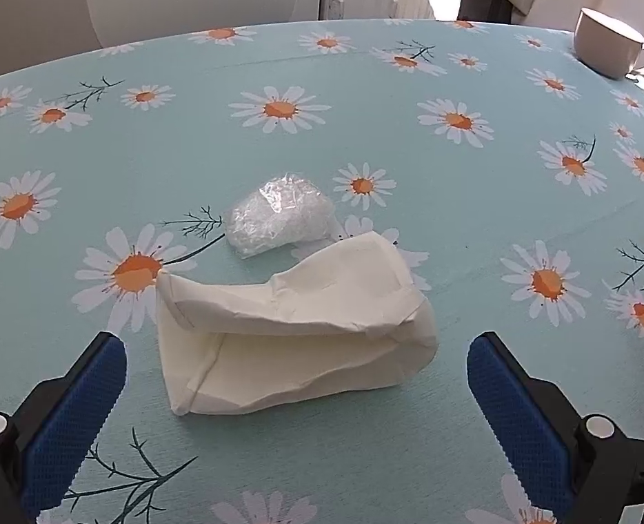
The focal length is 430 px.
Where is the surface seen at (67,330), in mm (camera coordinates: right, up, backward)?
(-111, -33, -161)

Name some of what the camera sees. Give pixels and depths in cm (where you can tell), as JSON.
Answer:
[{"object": "clear crumpled plastic wrapper", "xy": [279, 217]}, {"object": "crumpled white paper tissue", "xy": [296, 328], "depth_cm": 12.9}]

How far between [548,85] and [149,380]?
1.444ft

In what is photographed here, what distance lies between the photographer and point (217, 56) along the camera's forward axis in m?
0.33

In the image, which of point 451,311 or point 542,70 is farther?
point 542,70

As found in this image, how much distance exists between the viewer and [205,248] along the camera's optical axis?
199 millimetres

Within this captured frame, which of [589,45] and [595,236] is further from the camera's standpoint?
[589,45]

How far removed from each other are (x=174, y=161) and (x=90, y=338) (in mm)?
121

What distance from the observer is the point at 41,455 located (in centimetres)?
6.4

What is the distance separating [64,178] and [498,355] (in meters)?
0.24

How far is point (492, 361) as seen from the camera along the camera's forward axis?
0.10 metres

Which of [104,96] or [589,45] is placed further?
[589,45]

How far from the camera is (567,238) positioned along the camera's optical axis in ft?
0.75

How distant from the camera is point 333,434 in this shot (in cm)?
15.1

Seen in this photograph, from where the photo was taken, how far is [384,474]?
0.469ft

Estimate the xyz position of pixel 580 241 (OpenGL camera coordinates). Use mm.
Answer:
(162, 9, -230)

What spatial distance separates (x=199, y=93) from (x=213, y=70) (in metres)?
0.04

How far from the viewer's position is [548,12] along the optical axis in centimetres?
89.2
